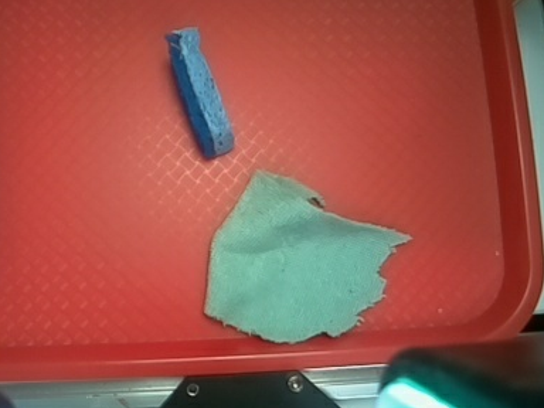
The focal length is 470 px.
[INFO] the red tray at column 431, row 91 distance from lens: 13 inches
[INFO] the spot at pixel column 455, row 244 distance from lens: 12 inches
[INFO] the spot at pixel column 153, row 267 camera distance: 11 inches
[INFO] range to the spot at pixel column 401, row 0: 13 inches
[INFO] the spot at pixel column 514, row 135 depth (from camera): 12 inches
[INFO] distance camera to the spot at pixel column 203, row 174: 11 inches
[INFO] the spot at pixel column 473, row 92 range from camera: 13 inches
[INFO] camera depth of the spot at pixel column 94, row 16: 11 inches
